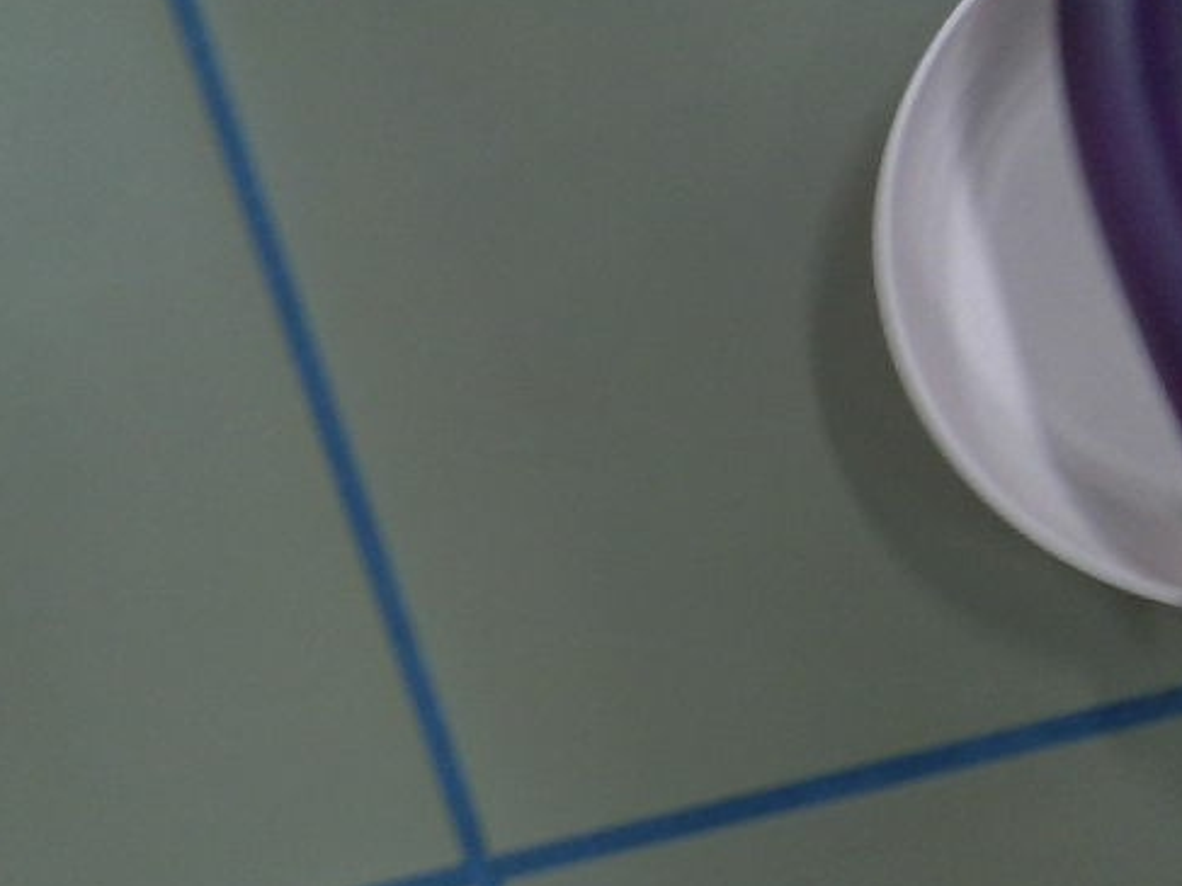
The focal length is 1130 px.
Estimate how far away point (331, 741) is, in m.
0.392
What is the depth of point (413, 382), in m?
0.381
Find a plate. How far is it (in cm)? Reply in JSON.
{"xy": [1027, 379], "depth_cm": 35.4}
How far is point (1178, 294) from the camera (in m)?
0.291
